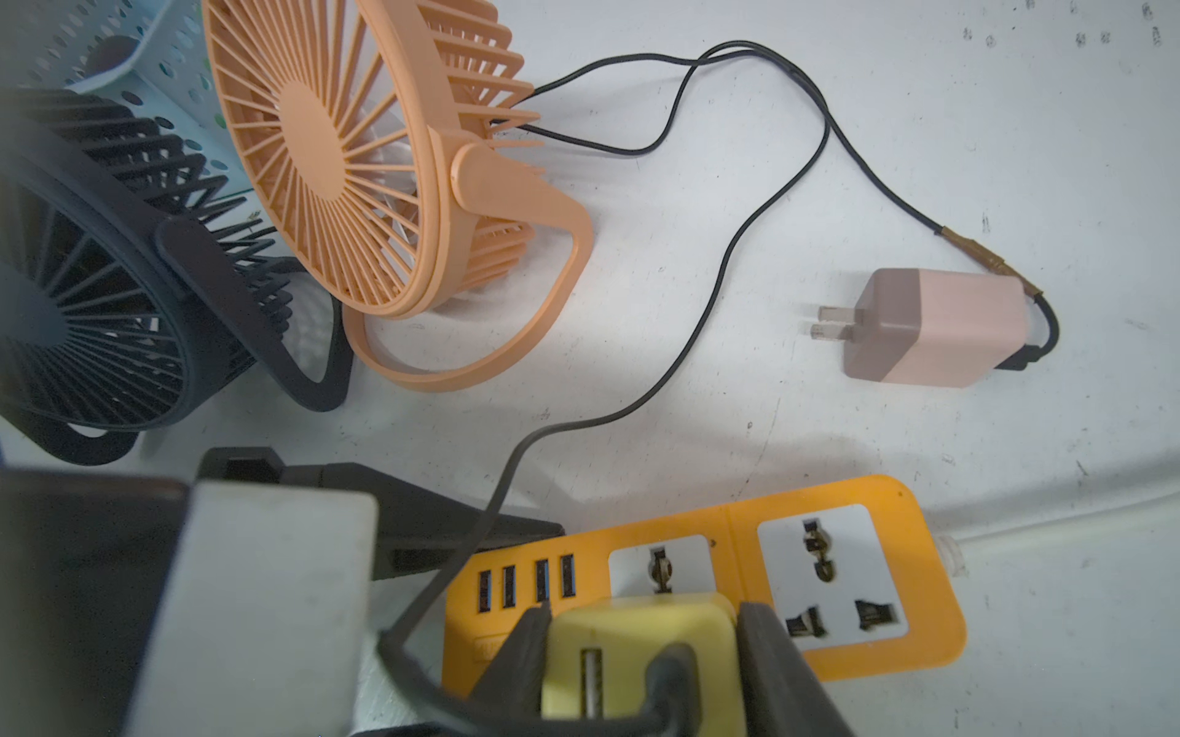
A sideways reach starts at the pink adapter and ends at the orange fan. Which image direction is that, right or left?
Left.
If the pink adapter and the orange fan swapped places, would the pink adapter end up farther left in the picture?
Yes.
